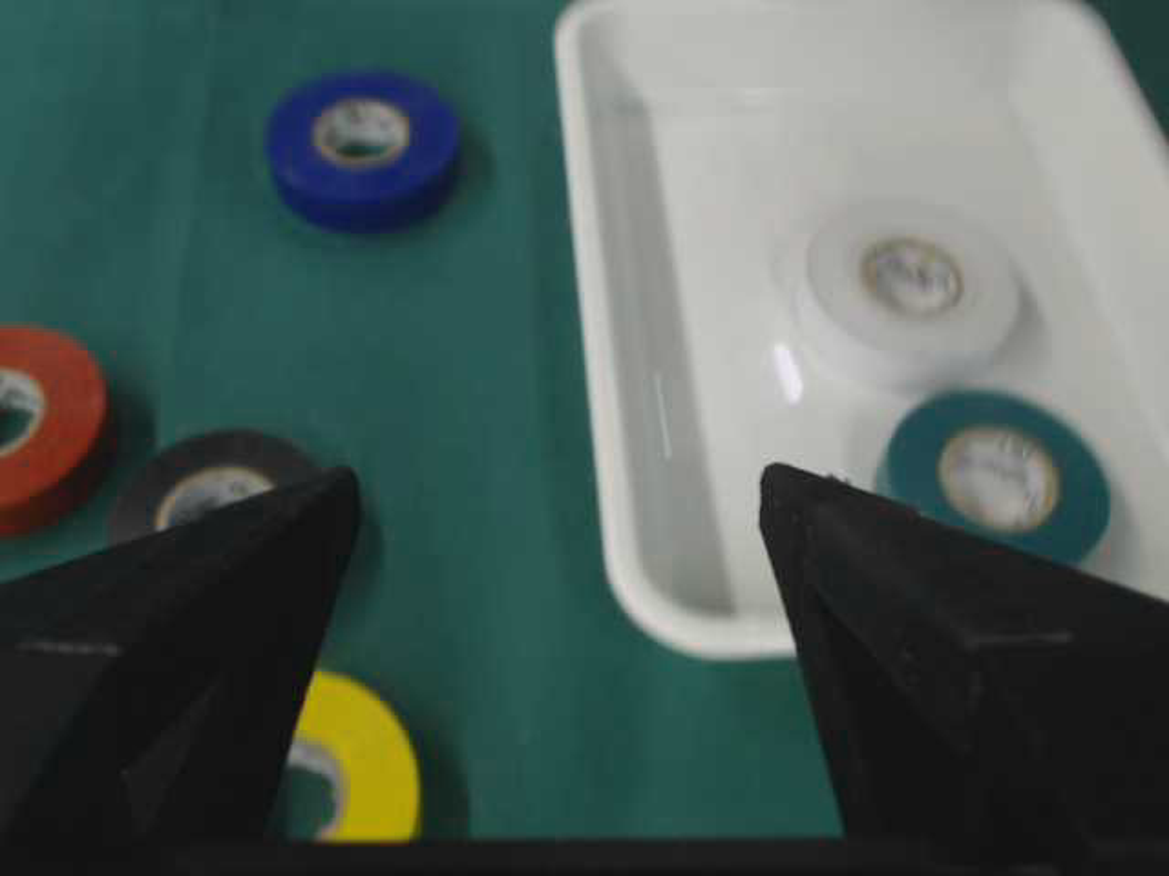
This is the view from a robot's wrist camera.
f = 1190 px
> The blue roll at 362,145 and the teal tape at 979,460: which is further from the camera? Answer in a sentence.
The blue roll is more distant.
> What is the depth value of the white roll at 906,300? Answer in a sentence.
It's about 42.1 cm away.
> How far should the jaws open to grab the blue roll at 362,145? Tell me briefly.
7.2 cm, roughly.
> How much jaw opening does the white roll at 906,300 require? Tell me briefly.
About 7.5 cm across.
